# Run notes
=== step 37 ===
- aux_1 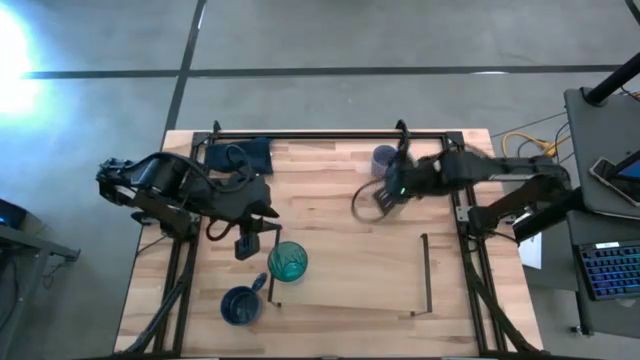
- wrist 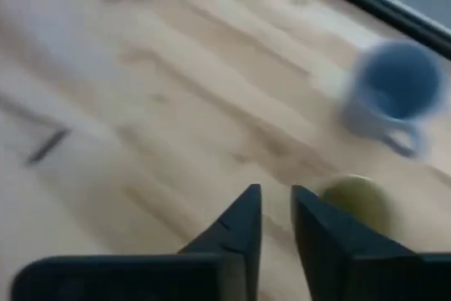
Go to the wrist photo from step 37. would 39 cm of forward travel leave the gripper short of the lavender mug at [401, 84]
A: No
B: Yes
A
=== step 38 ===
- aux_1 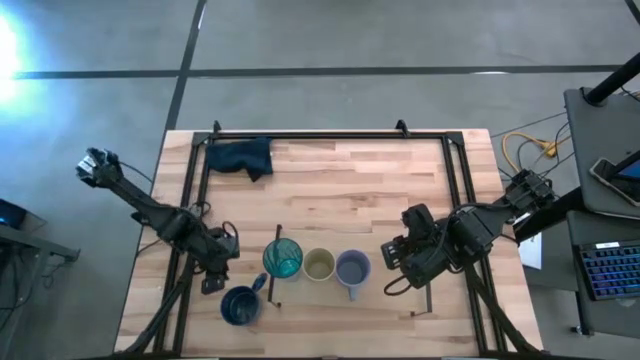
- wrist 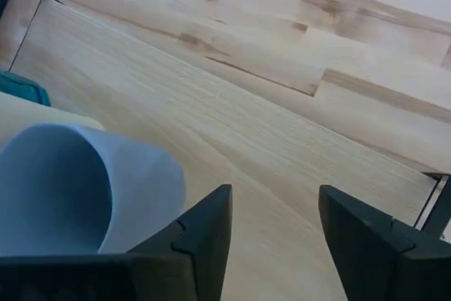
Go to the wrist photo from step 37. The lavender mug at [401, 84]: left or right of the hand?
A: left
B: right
B
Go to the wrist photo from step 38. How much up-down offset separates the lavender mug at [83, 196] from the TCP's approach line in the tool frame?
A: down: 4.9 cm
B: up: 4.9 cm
A
